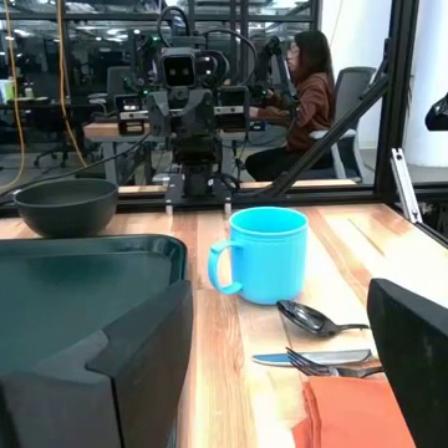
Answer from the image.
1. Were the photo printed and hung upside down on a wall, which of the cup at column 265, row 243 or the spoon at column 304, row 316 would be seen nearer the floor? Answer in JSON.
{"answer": "the cup"}
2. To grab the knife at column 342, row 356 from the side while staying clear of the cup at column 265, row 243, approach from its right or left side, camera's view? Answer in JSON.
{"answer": "right"}
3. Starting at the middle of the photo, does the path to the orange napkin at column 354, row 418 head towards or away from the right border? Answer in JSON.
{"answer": "towards"}
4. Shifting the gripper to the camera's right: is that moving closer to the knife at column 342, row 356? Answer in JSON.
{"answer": "yes"}
